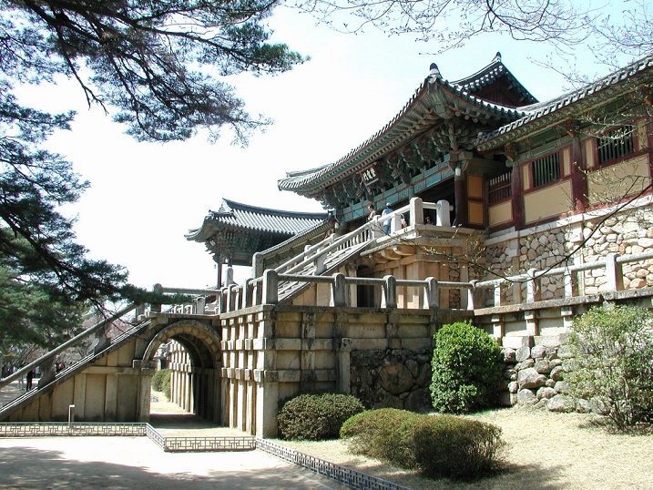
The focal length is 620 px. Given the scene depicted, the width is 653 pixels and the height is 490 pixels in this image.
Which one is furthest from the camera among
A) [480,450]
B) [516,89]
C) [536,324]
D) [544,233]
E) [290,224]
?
[290,224]

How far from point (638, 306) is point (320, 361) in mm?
6642

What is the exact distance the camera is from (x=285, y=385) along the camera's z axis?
13766 millimetres

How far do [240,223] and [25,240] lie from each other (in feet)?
75.3

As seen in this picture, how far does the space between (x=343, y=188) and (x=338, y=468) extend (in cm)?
1611

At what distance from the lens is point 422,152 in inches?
758

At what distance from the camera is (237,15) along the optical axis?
8555 millimetres

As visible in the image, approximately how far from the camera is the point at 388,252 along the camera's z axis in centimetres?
1777

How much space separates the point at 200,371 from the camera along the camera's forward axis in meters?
19.9

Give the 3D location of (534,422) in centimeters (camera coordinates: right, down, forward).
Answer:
(378, 322, 1131)

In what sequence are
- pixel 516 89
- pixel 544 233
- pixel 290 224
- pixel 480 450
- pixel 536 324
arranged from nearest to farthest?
pixel 480 450, pixel 536 324, pixel 544 233, pixel 516 89, pixel 290 224

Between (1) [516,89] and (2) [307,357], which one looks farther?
(1) [516,89]

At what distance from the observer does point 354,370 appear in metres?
14.2

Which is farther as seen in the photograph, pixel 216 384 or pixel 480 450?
pixel 216 384

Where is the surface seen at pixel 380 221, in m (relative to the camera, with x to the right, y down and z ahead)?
(1.58, -0.68, 18.31)

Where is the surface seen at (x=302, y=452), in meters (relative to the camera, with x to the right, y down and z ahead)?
(-0.44, 3.88, 11.63)

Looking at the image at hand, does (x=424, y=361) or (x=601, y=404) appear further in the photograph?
(x=424, y=361)

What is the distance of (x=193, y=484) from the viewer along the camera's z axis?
9.62 meters

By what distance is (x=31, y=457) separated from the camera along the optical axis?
11.7 m

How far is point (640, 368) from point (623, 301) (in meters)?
1.83

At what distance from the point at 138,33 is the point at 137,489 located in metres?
6.60

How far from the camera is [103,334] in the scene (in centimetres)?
1680

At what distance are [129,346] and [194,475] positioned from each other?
294 inches
